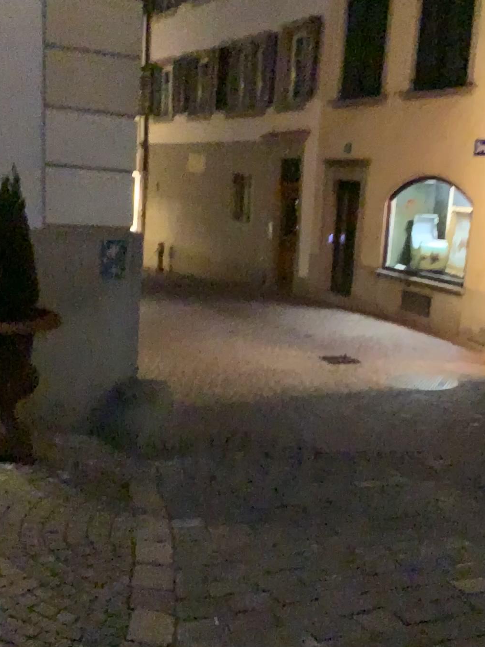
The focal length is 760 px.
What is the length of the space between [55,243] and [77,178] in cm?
39

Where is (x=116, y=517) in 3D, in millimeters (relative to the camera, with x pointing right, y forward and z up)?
(-559, 3418, -863)

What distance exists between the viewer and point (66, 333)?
453 cm

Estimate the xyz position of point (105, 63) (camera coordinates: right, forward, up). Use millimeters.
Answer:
(-764, 4323, 1456)

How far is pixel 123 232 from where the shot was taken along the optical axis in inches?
180

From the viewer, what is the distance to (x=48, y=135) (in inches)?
169

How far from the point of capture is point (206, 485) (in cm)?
402

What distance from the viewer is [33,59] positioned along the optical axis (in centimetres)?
419

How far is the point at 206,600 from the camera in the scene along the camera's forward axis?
2.77 metres

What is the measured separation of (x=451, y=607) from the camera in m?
2.81

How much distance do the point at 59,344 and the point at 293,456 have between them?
155 cm

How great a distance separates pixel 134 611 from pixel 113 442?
1925 mm

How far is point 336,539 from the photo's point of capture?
134 inches

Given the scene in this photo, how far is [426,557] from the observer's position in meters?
3.25

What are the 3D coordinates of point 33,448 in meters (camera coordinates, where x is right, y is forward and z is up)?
(-1.10, 4.09, -0.67)
